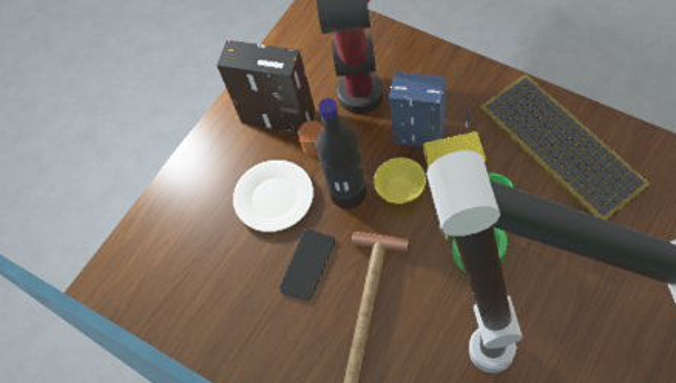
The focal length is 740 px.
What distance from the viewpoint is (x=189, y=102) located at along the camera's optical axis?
2.457 m

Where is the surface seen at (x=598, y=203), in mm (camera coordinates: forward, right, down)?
(1422, 506, 22)

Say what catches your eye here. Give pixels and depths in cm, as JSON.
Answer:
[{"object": "box", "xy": [417, 108], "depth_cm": 143.7}, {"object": "keyboard", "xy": [565, 149], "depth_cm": 148.9}, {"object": "bottle", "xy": [340, 158], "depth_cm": 134.1}]

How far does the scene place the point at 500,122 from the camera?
5.058ft

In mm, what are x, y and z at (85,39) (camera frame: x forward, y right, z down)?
(2643, -860, -517)

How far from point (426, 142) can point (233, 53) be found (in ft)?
1.369

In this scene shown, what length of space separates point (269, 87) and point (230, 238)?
310 millimetres

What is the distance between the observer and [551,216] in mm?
789

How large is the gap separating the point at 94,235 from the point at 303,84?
105.0cm

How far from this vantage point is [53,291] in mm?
1153

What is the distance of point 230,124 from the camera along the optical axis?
5.387ft

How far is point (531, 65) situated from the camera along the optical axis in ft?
7.747

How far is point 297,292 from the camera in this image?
55.95 inches

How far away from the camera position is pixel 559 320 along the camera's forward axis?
4.383 ft

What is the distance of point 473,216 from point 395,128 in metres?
0.771
